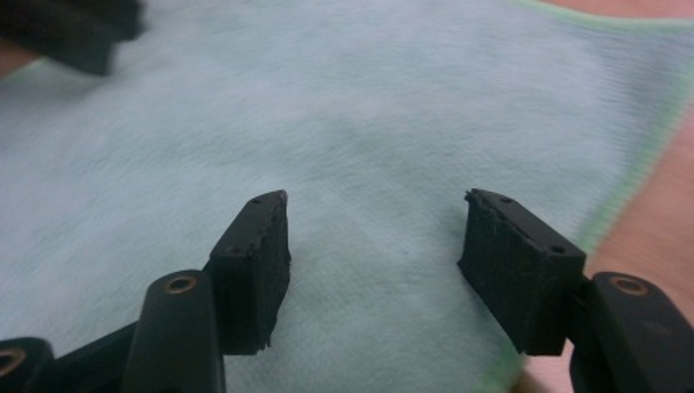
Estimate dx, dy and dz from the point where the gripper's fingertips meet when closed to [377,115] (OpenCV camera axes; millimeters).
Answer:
(2, -36, 17)

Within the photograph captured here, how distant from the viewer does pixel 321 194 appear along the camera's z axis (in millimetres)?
113

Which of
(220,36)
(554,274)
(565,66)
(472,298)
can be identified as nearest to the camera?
(554,274)

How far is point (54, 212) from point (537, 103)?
190mm

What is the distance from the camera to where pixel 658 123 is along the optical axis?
0.400 ft

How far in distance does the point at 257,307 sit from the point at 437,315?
1.76 inches

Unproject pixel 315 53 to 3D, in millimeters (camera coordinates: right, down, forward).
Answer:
(-14, -66, 164)

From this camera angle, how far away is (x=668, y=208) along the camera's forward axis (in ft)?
0.351

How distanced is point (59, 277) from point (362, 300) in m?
0.109

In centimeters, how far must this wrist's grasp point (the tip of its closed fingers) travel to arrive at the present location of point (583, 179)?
7.0

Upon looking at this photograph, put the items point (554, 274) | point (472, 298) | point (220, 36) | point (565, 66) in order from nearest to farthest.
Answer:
1. point (554, 274)
2. point (472, 298)
3. point (565, 66)
4. point (220, 36)

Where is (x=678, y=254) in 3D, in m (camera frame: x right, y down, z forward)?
(0.094, 0.017, 0.100)

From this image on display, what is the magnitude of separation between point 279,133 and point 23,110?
5.43 inches

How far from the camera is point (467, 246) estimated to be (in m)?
0.091

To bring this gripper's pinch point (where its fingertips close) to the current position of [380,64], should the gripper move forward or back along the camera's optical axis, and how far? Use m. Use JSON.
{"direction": "forward", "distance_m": 0.042}

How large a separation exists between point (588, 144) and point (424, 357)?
0.093 metres

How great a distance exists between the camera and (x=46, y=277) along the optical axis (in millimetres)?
124

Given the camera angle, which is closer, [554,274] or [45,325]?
[554,274]

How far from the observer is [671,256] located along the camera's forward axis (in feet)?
0.329

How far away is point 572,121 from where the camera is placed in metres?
0.127

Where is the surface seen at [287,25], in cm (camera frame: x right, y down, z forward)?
(-2.9, -8.5, 17.7)

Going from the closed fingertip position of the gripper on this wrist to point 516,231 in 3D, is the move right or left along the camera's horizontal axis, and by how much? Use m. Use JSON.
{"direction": "right", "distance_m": 0.026}

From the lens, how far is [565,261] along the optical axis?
6.3cm

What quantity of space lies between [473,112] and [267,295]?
0.103 m

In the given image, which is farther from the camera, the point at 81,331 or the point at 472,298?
the point at 81,331

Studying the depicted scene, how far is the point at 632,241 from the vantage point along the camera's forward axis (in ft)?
0.340

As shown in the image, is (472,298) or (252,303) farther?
(472,298)
